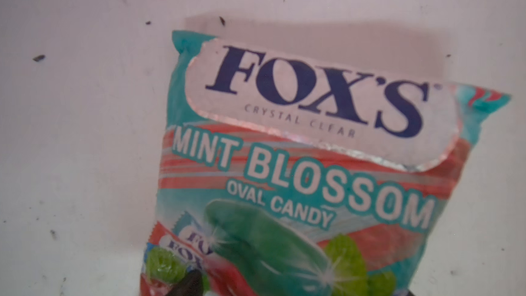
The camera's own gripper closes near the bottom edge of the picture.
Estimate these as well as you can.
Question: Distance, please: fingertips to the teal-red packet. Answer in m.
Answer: 0.061 metres

